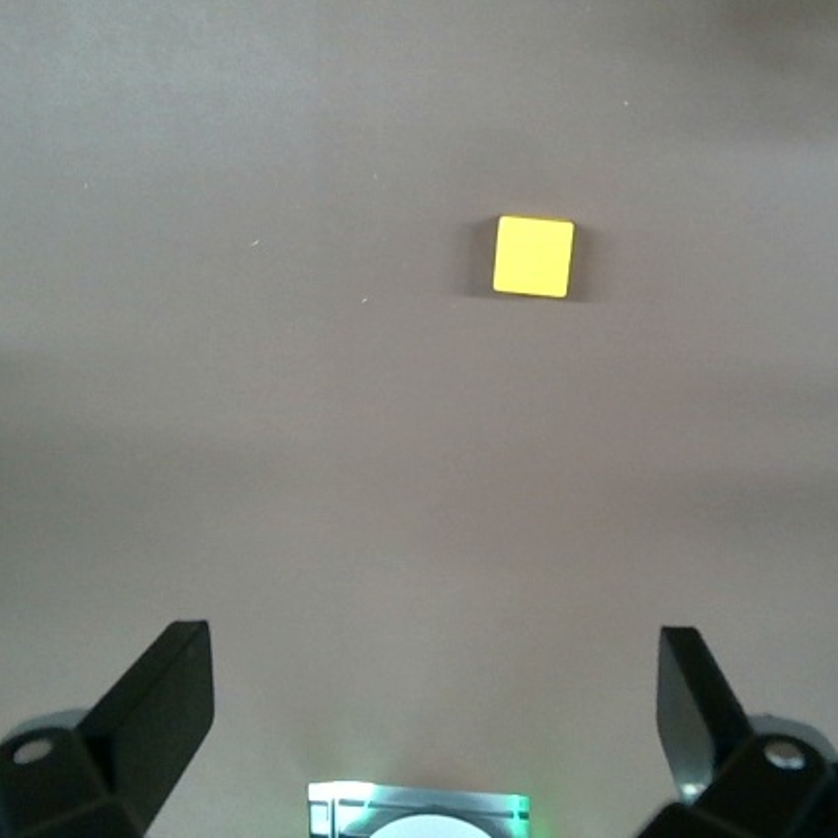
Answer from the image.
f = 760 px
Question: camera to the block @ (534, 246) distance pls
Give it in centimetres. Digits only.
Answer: 51.2

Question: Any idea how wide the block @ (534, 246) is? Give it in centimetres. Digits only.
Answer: 5.0

